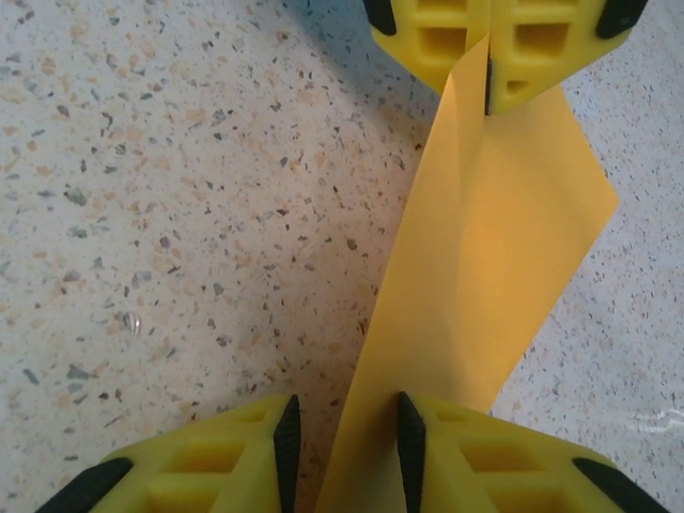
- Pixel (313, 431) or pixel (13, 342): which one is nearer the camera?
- Pixel (13, 342)
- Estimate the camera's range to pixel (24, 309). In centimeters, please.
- 8.3 cm
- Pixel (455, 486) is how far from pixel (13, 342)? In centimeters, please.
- 8.4 cm
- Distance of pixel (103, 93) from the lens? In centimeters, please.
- 9.9 cm
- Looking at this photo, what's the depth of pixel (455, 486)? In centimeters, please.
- 5.6 cm
